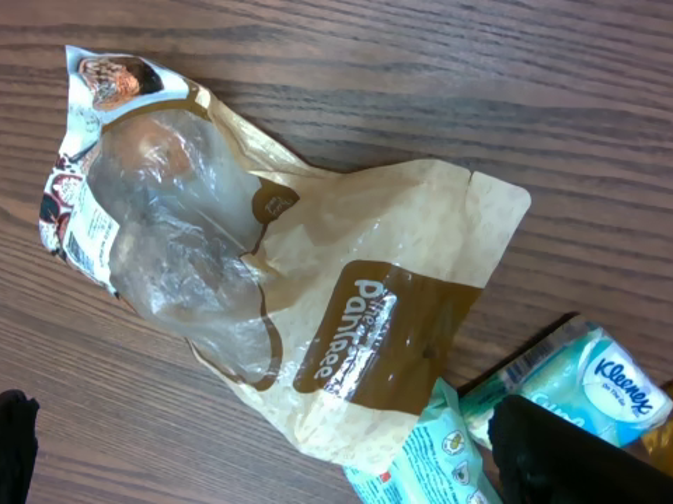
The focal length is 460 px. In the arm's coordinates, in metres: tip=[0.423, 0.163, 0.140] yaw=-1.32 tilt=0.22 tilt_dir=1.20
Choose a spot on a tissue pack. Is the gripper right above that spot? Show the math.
Tissue pack: at (595, 385)
Where the gripper would land: (317, 273)
Error right in the image ≈ 0.121 m
Error up in the image ≈ -0.053 m
Image right, in the arm's axes = (cos(yaw), sin(yaw)) = (cos(-1.32), sin(-1.32)) = (0.248, -0.969)
Image up, in the arm's axes = (-sin(yaw), cos(yaw)) = (0.969, 0.248)
Move = error right · image right + error up · image up = 0.121 · (0.248, -0.969) + (-0.053) · (0.969, 0.248) = (-0.021, -0.130) m
Goal = tip + move = (0.423, 0.163) + (-0.021, -0.130) = (0.402, 0.033) m
Length of the move = √((-0.021)² + (-0.130)²) = 0.132 m
Lined up (within 0.02 m)? 0.132 ≥ 0.02, so no
